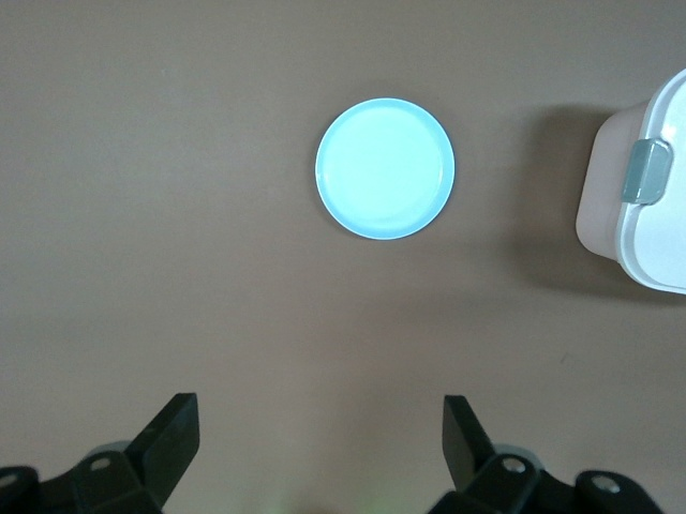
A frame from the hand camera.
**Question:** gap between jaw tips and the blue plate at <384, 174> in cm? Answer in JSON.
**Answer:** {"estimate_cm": 44.8}

